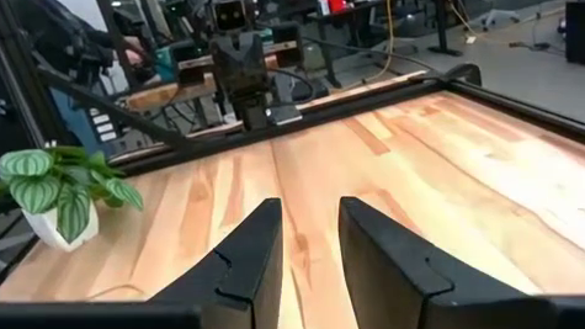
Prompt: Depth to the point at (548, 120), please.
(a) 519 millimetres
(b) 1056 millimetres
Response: (a) 519 millimetres

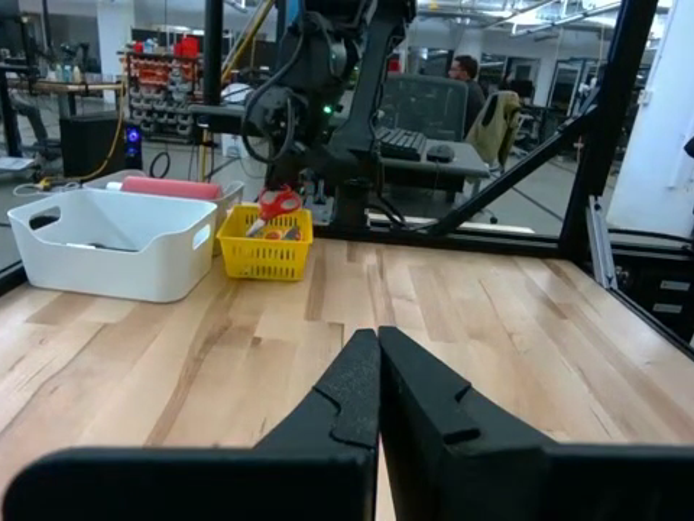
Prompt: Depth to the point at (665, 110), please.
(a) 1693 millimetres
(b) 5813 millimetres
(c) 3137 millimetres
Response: (c) 3137 millimetres

